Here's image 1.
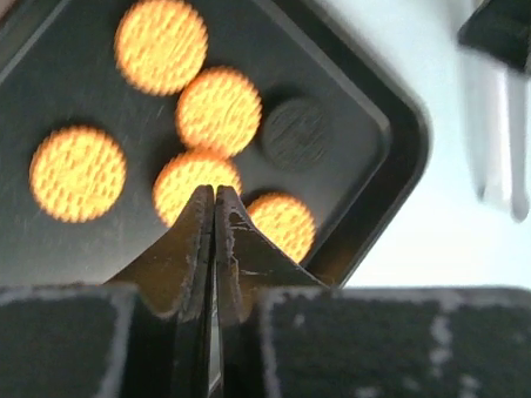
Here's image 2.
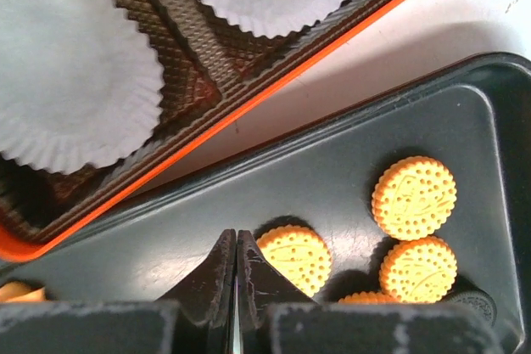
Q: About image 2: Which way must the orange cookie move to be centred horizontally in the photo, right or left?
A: Left.
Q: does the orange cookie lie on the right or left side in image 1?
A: Left.
